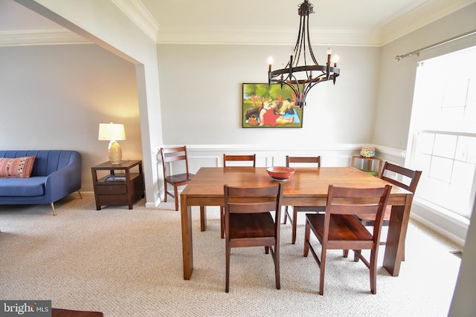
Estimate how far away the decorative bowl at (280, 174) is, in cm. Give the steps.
Edge pixels: (266, 171), (294, 171)
Real size: about 27.1 cm
Size in pixels = 294 - 266 = 28 px
Focal length: about 200 px
Depth = focal length * real size / size in pixels = 200 * 27.1 / 28 = 193.6 cm
